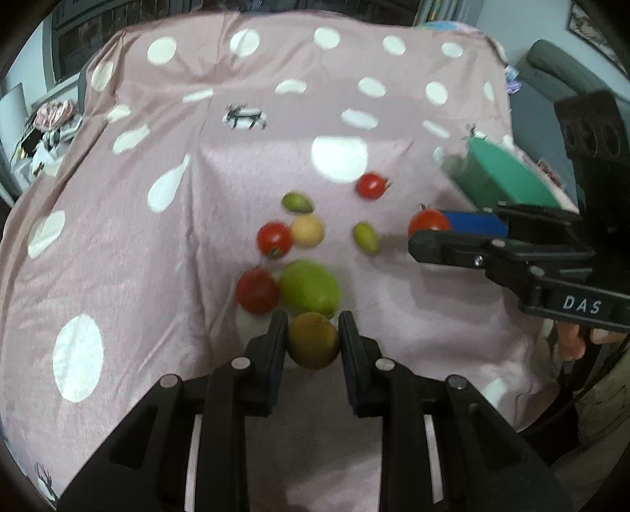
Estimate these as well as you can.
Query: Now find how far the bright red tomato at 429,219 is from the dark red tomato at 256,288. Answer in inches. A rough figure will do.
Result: Approximately 4 inches.
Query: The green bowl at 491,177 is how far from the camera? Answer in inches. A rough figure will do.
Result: 7 inches.
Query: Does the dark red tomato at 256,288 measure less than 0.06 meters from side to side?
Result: Yes.
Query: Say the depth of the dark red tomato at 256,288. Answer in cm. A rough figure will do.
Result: About 14 centimeters.
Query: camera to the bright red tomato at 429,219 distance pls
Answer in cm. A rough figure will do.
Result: Close to 13 centimeters.
